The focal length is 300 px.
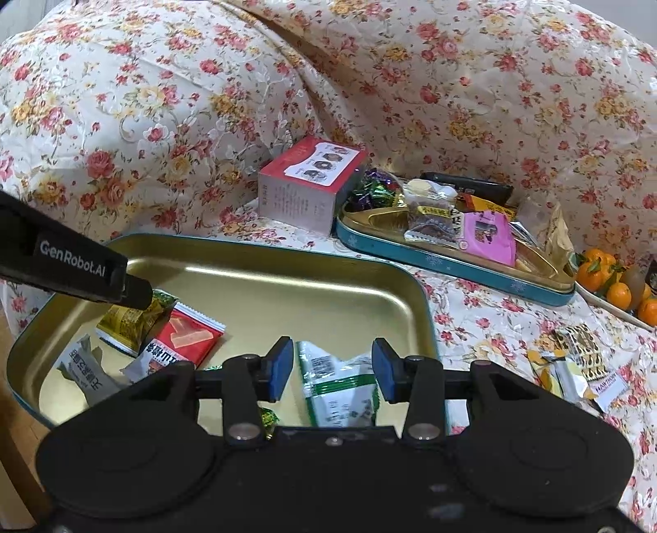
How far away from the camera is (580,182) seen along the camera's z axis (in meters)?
0.330

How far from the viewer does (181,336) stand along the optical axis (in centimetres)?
20.3

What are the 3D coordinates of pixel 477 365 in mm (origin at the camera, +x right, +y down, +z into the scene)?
(44, 30, 84)

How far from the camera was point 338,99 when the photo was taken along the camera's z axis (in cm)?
41.1

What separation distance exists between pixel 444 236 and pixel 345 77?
0.285m

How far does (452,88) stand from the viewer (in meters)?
0.334

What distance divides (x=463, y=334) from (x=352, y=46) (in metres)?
0.384

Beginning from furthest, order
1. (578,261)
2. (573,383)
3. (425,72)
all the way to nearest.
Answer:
(578,261), (425,72), (573,383)

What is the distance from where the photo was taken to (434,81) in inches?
13.28

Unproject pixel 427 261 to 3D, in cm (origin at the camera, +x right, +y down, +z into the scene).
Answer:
(9.6, -0.7, 31.3)

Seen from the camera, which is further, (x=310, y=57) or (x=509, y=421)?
(x=310, y=57)

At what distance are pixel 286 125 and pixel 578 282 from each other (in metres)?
0.466

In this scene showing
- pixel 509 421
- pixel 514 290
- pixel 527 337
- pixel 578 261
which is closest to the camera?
pixel 509 421

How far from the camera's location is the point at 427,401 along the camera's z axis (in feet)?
0.225

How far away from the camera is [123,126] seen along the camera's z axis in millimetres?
209

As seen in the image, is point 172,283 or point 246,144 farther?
point 246,144

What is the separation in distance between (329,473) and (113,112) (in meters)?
0.316

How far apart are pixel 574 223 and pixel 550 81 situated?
0.230m

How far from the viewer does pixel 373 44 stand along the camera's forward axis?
0.329 m

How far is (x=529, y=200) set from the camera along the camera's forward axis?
1.320 feet

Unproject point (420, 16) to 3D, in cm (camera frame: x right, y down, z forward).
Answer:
(10.9, -32.8, 28.6)

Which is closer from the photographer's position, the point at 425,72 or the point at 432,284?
the point at 432,284

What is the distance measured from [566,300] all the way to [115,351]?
0.456 m
